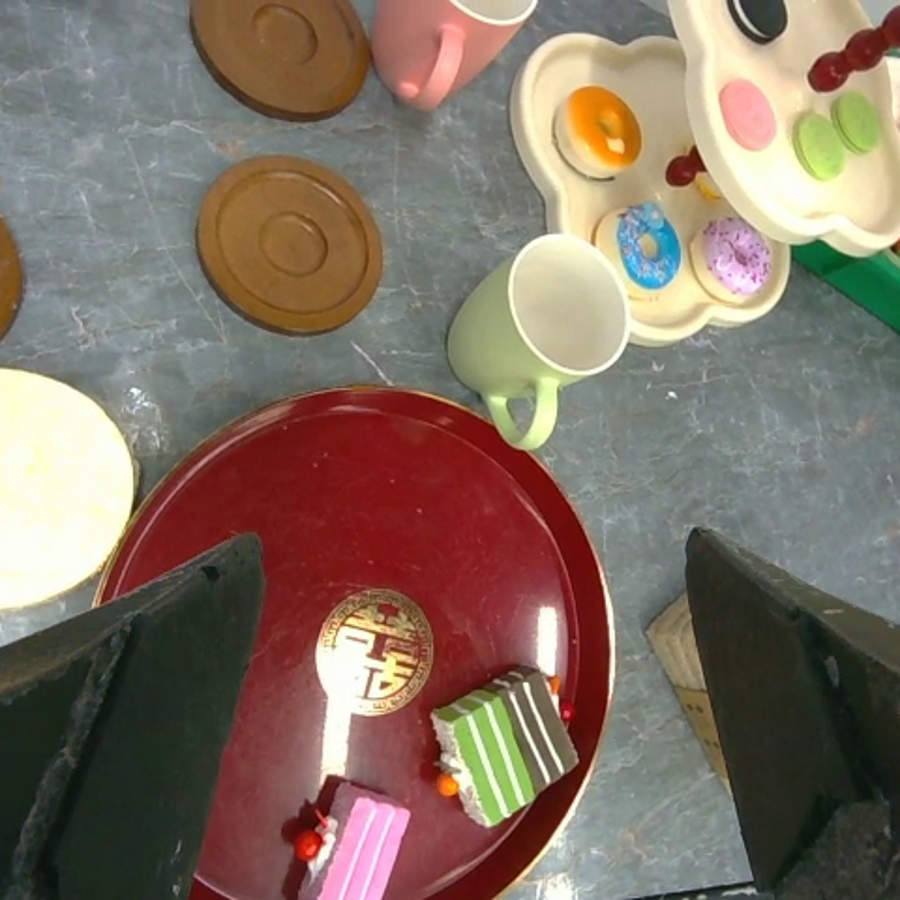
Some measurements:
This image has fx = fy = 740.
If air were blown at the blue donut from the outside inward toward the photo's middle, which way would the blue donut be pushed, right or left?
Left

If one sentence says the blue donut is not left of centre and another says the blue donut is not right of centre, which sentence is correct, the first or the second?
The first

